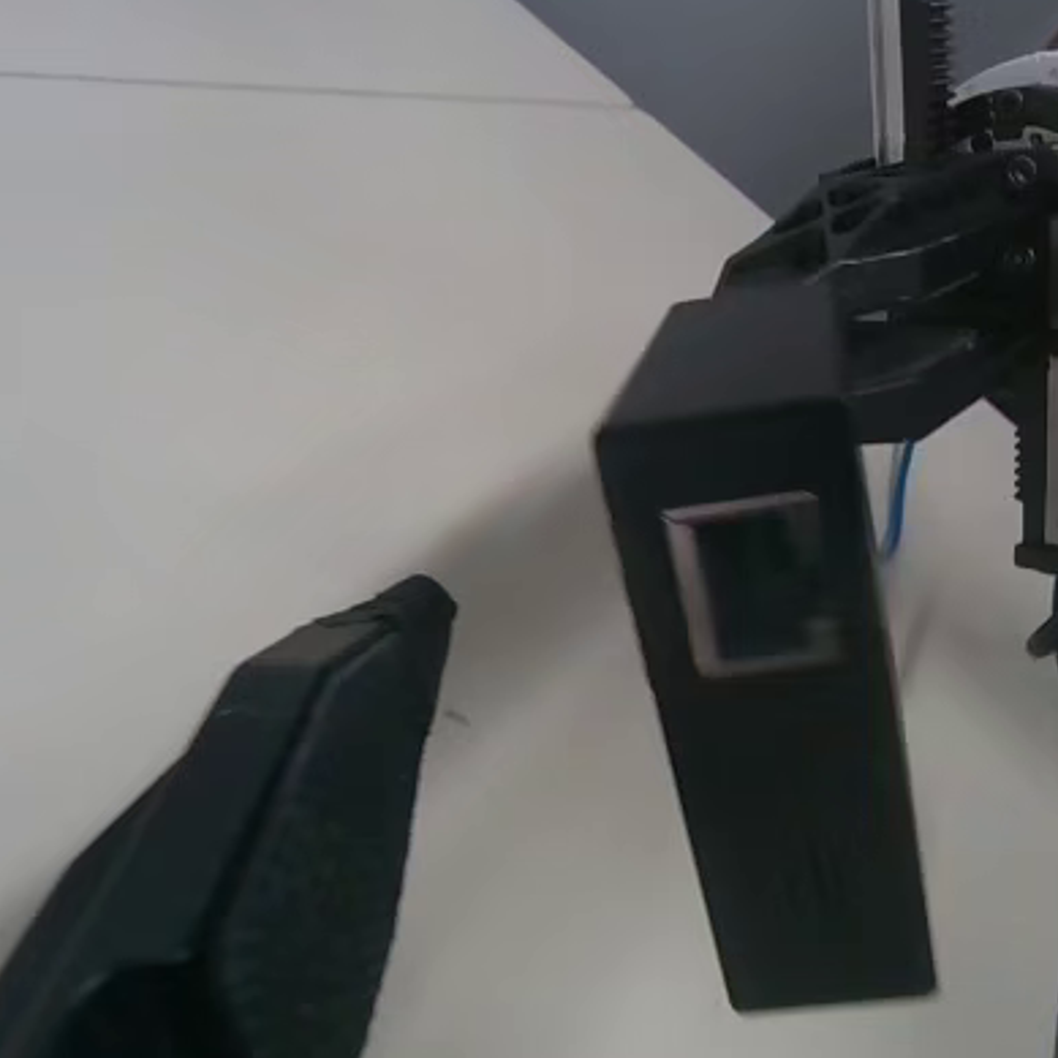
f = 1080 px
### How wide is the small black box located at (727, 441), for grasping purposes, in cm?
roughly 1.9 cm

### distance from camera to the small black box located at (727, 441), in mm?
roughly 80 mm

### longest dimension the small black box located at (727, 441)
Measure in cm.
roughly 6.7 cm

